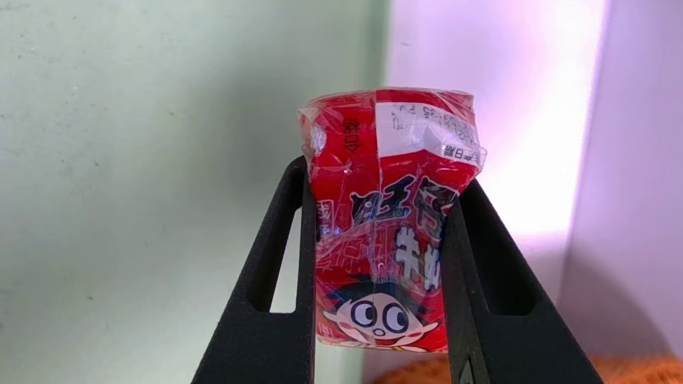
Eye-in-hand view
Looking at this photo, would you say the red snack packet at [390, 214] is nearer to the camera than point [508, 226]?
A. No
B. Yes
B.

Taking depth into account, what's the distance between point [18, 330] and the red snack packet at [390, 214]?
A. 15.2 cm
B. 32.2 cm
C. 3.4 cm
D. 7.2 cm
A.

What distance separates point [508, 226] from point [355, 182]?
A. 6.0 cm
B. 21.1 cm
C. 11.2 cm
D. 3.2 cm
B.

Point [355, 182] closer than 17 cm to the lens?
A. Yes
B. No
A.

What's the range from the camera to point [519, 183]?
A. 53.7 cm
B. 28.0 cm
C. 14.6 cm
B.

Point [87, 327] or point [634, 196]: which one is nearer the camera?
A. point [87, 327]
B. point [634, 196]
A.

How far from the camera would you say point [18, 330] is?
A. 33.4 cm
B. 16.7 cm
B.

